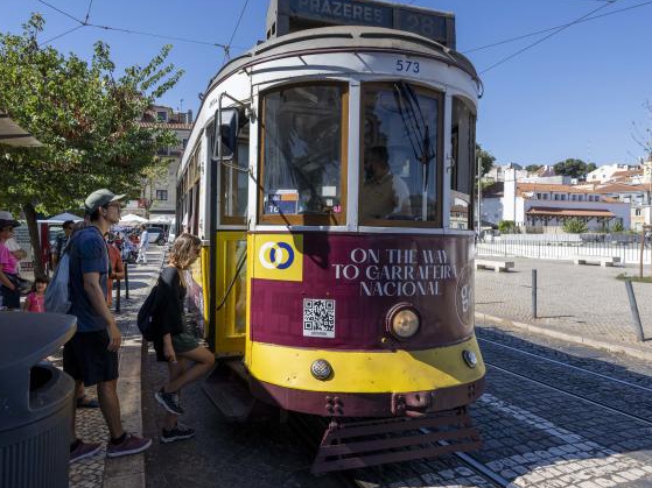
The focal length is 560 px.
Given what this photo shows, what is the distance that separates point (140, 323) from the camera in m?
4.45

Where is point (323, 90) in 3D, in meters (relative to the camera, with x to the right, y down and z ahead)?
(-0.02, -1.12, 4.05)

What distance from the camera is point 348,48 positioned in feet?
13.1

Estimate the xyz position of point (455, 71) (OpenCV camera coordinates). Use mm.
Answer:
(990, -1337, 4376)

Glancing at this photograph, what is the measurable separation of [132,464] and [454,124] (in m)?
3.49

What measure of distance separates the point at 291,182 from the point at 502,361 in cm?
516

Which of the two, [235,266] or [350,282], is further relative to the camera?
[235,266]

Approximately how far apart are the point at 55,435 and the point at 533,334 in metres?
9.42

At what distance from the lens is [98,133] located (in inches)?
343

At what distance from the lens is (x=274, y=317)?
4.10 m

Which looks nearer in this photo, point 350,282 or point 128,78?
point 350,282

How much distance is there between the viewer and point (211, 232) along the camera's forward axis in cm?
482

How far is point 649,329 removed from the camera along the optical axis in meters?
10.5

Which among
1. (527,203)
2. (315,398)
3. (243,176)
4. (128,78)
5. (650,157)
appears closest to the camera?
(315,398)

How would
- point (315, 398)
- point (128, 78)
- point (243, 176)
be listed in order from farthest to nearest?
point (128, 78), point (243, 176), point (315, 398)

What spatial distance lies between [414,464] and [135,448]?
6.96 feet

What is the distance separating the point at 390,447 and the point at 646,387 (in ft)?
14.5

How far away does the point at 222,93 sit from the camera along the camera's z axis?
4421mm

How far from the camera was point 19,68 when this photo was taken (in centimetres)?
856

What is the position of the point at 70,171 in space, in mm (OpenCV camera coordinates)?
(-4066, -1155, 8642)

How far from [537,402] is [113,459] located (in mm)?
4256

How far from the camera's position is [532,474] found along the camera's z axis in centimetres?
429

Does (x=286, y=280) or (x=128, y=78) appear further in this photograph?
(x=128, y=78)
